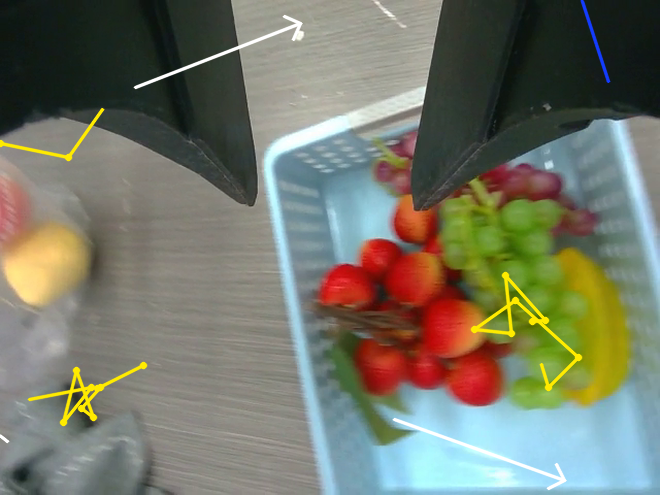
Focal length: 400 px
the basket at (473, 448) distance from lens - 30.8cm
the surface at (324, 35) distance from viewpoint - 35.6cm
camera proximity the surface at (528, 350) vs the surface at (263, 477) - The surface at (528, 350)
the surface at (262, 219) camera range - 37.8cm
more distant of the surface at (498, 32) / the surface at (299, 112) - The surface at (299, 112)
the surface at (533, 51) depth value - 6.1cm
